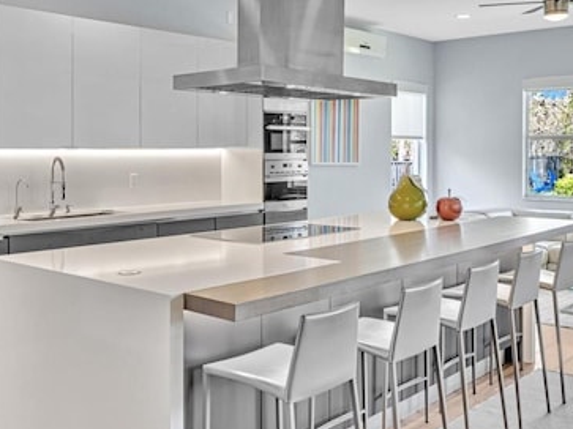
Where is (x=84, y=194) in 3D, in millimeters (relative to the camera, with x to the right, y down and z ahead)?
(-1486, -149, 5160)

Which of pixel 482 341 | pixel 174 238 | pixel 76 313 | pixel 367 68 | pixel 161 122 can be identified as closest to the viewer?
pixel 76 313

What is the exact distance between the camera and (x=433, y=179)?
8965 mm

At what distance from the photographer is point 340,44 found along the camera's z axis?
3770mm

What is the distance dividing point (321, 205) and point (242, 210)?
170cm

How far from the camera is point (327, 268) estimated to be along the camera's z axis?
263 centimetres

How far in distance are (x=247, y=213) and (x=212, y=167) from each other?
61 centimetres

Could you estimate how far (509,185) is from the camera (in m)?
8.39

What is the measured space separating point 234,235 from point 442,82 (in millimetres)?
5918

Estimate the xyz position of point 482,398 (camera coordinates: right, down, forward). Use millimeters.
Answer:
(1064, 996, 3847)

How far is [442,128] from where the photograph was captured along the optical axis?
8903 millimetres

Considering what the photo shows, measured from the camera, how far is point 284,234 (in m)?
3.72

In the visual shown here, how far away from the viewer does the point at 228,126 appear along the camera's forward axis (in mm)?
5771

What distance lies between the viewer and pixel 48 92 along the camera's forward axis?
4548mm

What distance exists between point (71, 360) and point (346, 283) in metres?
1.02

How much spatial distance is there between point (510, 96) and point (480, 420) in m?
5.62

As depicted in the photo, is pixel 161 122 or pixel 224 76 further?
pixel 161 122

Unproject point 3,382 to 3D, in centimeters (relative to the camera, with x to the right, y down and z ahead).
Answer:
(-114, 68, 288)

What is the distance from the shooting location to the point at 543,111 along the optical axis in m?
8.13

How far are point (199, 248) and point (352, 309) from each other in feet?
3.45

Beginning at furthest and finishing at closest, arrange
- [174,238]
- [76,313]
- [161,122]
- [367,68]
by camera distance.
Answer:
[367,68], [161,122], [174,238], [76,313]

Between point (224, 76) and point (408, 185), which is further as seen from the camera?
point (408, 185)

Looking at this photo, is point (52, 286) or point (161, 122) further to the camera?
point (161, 122)
